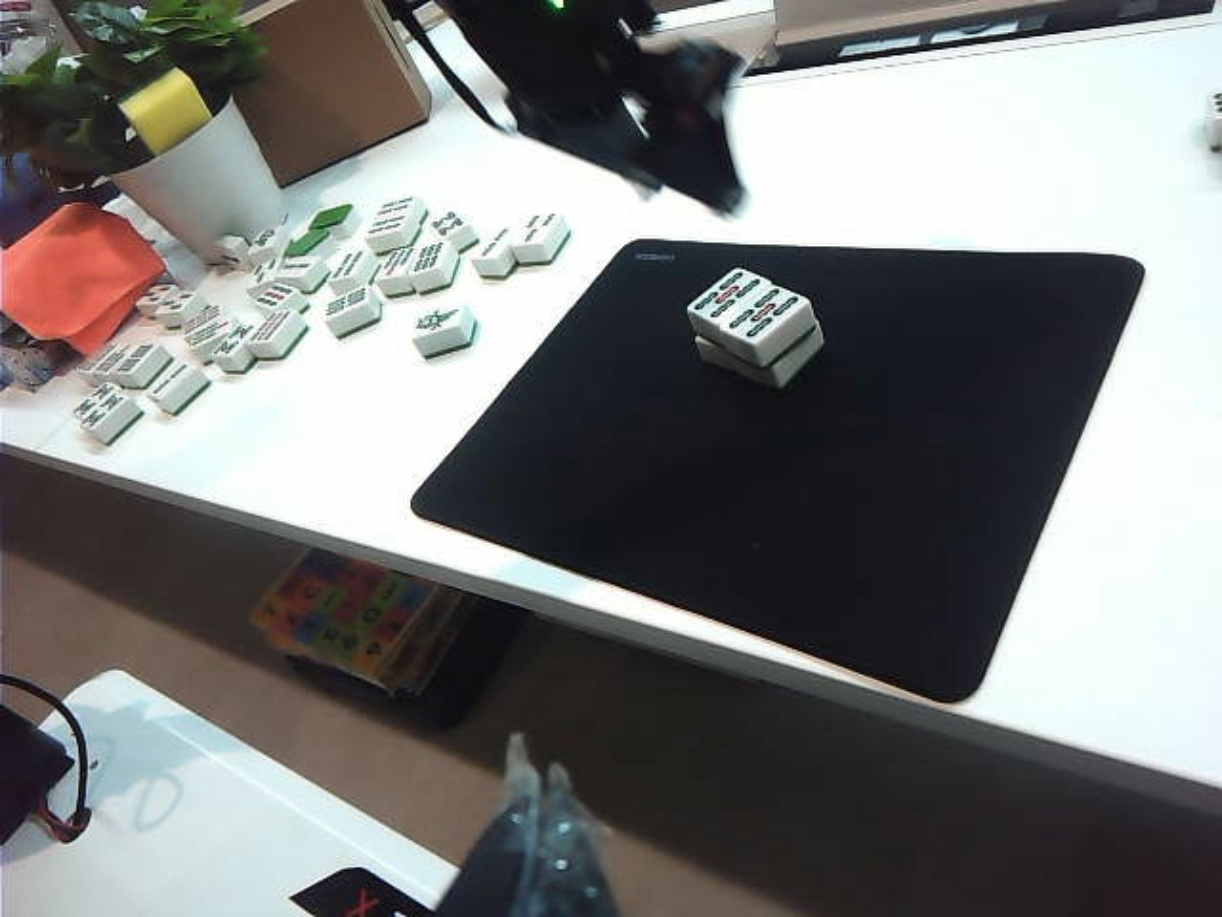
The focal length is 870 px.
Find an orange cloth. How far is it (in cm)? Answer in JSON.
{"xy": [83, 268], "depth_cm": 93.5}
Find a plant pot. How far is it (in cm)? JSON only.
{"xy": [210, 190], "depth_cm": 93.4}
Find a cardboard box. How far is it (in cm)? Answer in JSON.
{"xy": [340, 86], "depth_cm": 103.0}
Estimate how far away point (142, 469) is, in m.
0.740
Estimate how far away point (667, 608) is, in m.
0.439
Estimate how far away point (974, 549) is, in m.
0.395
